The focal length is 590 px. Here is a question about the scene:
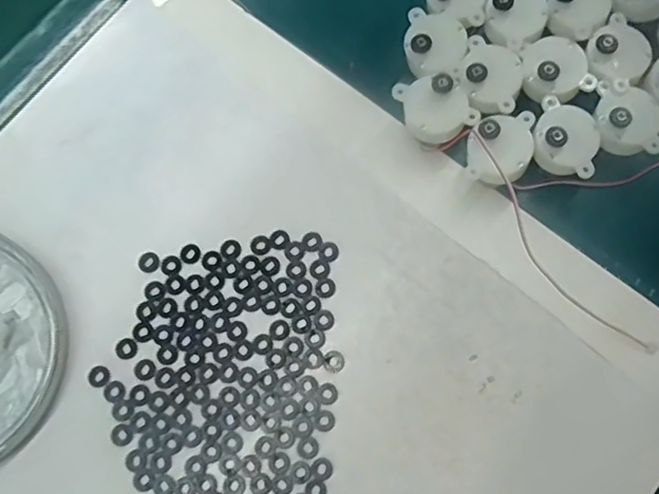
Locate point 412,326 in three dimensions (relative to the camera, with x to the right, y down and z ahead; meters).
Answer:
(0.043, 0.041, 0.295)

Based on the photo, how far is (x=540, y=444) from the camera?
0.268m

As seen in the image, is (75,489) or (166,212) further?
(166,212)

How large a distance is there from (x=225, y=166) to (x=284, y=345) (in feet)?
0.337

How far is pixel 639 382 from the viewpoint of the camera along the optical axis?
27.0 centimetres

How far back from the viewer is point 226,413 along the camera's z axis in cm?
29.5

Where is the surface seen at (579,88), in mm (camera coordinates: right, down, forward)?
(126, -79, 291)

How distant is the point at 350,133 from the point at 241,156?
60 millimetres

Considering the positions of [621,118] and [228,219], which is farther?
[228,219]

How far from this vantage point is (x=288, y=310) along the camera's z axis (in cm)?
30.4

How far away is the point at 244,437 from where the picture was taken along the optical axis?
0.952ft

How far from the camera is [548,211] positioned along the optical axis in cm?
30.0

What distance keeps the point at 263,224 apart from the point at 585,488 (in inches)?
8.17

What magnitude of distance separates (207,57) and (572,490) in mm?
296

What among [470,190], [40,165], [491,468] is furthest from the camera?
[40,165]

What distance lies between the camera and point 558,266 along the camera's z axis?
0.959 feet

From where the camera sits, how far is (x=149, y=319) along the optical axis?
1.026ft

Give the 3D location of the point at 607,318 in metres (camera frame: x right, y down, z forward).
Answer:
(0.140, 0.036, 0.280)

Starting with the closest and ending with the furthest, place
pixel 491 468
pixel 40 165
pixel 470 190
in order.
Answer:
1. pixel 491 468
2. pixel 470 190
3. pixel 40 165

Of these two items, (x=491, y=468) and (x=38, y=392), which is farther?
(x=38, y=392)

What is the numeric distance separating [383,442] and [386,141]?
6.18 inches

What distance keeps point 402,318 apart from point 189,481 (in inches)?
5.15

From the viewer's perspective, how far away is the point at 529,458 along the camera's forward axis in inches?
10.51
